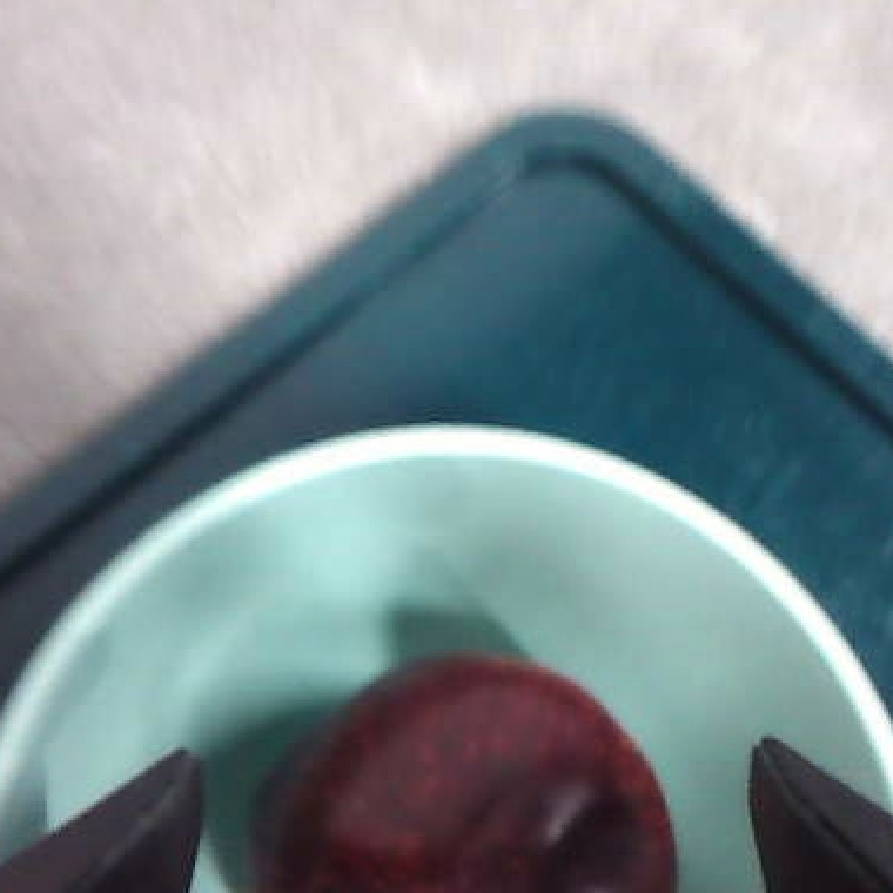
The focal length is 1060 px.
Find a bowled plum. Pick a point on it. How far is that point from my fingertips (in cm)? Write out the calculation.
Where the fingertips would meet: at (489, 774), depth ≈ 12.3 cm
Bowled plum: at (464, 865), depth ≈ 13.4 cm
Ahead = object depth - fingertip depth = 13.4 - 12.3 = 1.1 cm
Right of the fingertips ≈ -0.3 cm
Down from the fingertips ≈ 1.4 cm
Total distance = sqrt(ahead^2 + right^2 + down^2) = sqrt(1.1^2 + (-0.3)^2 + 1.4^2) = 1.8 cm
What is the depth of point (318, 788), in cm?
14.5
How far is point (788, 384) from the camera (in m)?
0.23
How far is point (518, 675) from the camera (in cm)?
15.5
